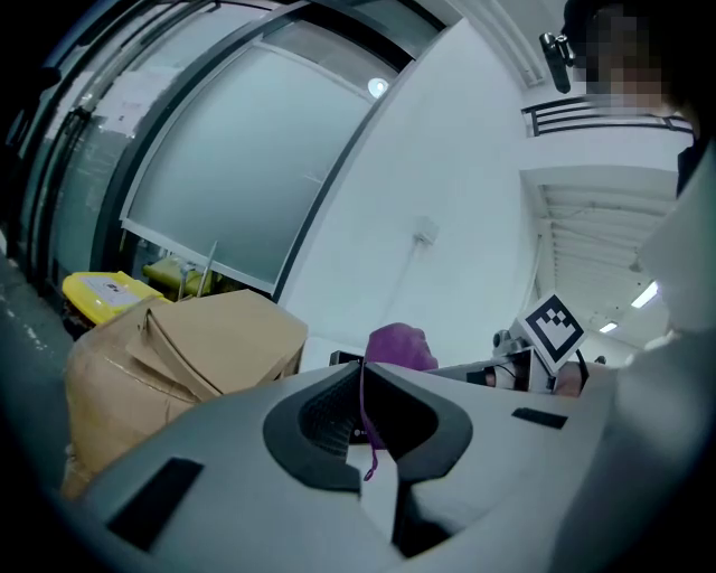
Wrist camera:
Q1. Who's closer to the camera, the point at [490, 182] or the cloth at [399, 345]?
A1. cloth at [399, 345]

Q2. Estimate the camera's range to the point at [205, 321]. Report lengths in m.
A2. 0.217

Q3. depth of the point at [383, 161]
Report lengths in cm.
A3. 48.3

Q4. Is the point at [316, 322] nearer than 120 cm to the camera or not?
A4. Yes

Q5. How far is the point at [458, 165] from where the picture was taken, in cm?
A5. 63.4

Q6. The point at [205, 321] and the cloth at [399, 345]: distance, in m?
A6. 0.300

